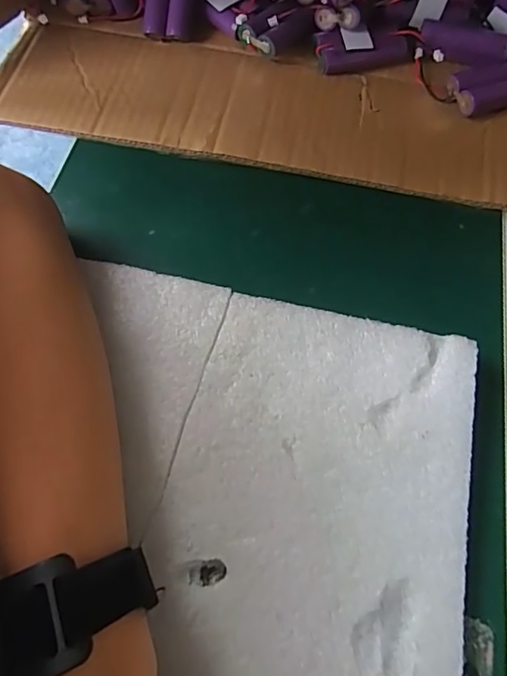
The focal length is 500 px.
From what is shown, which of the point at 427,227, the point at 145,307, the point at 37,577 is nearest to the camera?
the point at 37,577

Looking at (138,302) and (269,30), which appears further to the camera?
(269,30)

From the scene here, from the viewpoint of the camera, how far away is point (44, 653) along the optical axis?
18.9cm

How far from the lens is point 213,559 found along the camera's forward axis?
10.09 inches

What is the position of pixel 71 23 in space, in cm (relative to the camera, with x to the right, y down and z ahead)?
(-14.5, -25.0, 36.7)

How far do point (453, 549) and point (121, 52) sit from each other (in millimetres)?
390

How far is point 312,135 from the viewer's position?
333 millimetres

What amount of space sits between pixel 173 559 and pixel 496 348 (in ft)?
0.68

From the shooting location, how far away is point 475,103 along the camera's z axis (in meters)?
0.32

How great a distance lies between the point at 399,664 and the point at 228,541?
89 mm

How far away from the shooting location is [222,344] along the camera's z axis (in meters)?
0.28

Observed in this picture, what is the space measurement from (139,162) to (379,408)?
0.22 meters

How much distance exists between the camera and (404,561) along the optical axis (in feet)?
0.82

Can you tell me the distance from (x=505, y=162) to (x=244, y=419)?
248 millimetres

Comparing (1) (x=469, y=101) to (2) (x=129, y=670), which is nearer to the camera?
(2) (x=129, y=670)

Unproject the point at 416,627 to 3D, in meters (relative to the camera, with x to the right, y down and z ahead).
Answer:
(0.073, 0.126, 0.244)

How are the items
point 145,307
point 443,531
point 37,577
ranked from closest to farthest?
point 37,577 → point 443,531 → point 145,307

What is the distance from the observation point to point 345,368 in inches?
10.88

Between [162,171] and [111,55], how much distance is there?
117 mm

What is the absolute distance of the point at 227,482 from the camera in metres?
0.26

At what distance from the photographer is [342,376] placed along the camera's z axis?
10.82 inches

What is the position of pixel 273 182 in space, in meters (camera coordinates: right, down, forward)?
(0.014, -0.108, 0.328)
